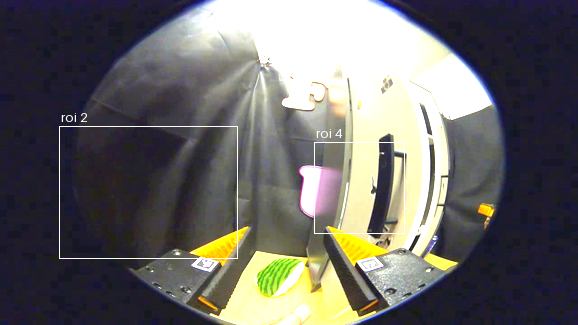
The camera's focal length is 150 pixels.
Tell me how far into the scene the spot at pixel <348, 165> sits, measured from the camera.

Approximately 13.5 inches

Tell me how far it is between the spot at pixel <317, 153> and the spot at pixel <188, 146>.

Approximately 22.3 inches

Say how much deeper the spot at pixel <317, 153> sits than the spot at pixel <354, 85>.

Approximately 13.9 inches

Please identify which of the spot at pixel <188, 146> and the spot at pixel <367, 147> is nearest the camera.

The spot at pixel <367, 147>

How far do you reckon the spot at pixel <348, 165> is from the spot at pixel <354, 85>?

Approximately 11.4 inches

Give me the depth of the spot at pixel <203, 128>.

Approximately 15.8 inches

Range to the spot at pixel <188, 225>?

Approximately 14.0 inches

